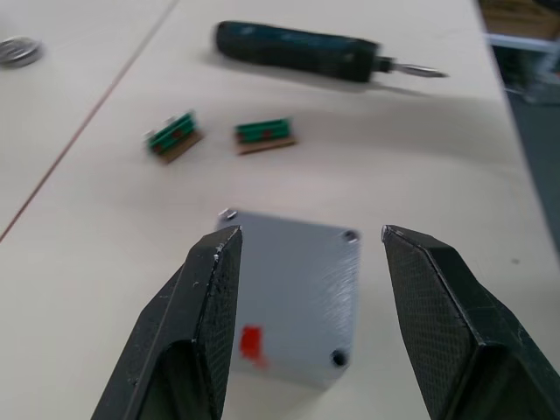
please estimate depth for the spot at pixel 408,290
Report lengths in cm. 8.2 cm
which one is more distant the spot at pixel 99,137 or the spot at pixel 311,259 the spot at pixel 99,137
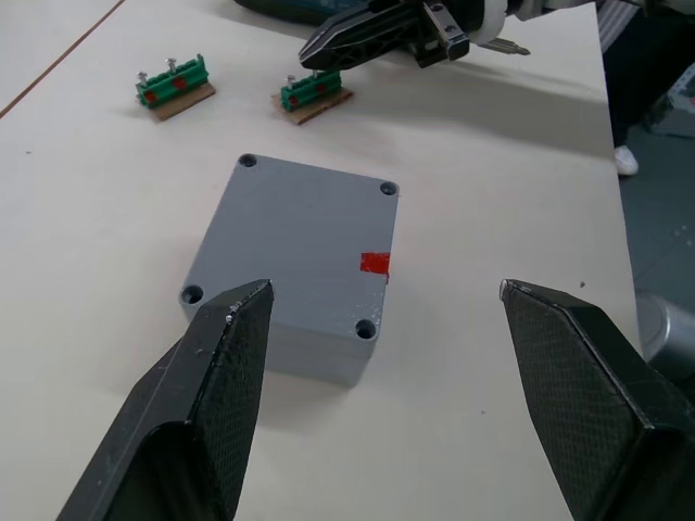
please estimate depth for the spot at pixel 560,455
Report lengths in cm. 7.2 cm
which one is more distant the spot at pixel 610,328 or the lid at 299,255 the lid at 299,255
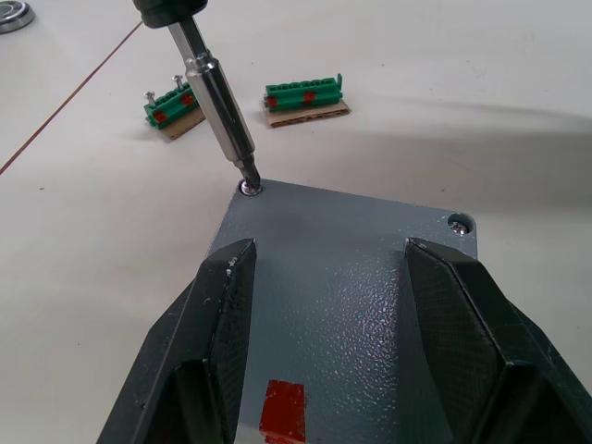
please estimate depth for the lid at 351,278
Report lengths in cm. 10.2 cm
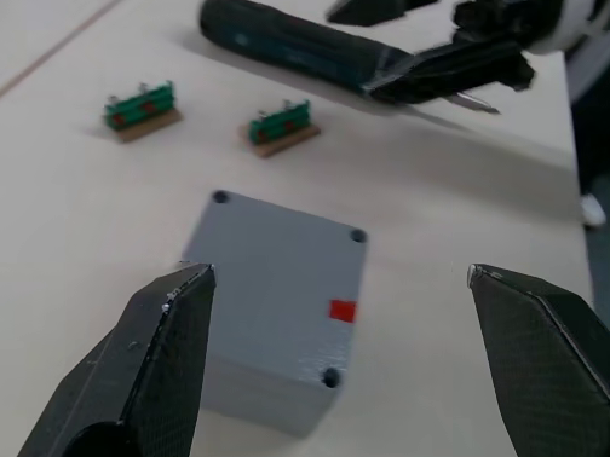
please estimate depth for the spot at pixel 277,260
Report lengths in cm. 19.0 cm
